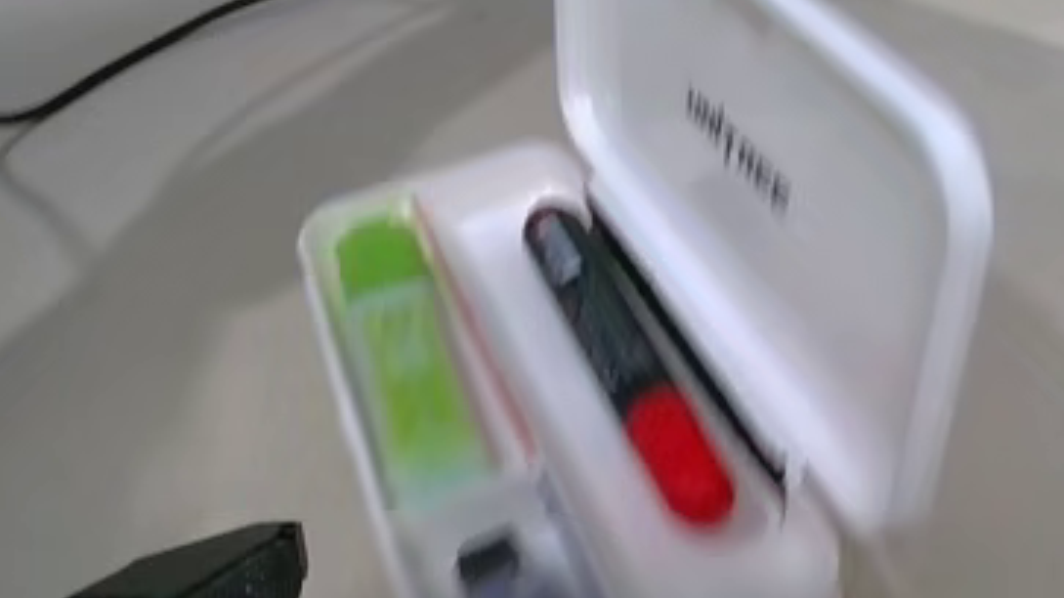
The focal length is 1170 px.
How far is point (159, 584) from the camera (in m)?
0.079
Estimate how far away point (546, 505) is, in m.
0.280
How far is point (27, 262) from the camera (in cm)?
39.9
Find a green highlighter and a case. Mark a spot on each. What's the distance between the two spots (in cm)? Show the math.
Green highlighter: at (423, 420), depth ≈ 29.1 cm
Case: at (787, 186), depth ≈ 23.9 cm
Offset in the image plane ≈ 9.5 cm
Depth offset = 29.1 - 23.9 = 5.2 cm
Distance = √(offset in the image plane² + depth offset²) = √(9.5² + 5.2²) = 10.8 cm
